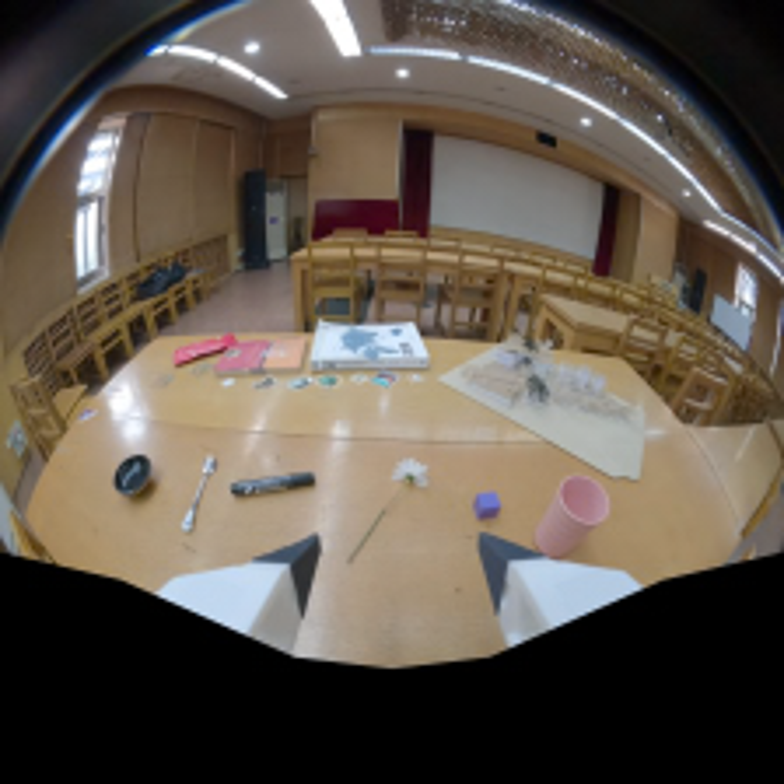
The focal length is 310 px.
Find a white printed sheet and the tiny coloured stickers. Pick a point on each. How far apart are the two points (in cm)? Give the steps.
White printed sheet: at (372, 344), depth ≈ 77.5 cm
Tiny coloured stickers: at (334, 379), depth ≈ 68.7 cm
Gap across the image ≈ 12.5 cm
Depth gap = 77.5 − 68.7 = 8.8 cm
Total distance = √(gap across the image² + depth gap²) = √(12.5² + 8.8²) = 15.3 cm
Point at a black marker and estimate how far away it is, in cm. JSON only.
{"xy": [274, 484], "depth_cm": 41.9}
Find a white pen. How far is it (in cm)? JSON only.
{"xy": [197, 495], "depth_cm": 39.0}
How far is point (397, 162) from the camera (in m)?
4.465
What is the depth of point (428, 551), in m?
0.362
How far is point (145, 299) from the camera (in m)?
2.516
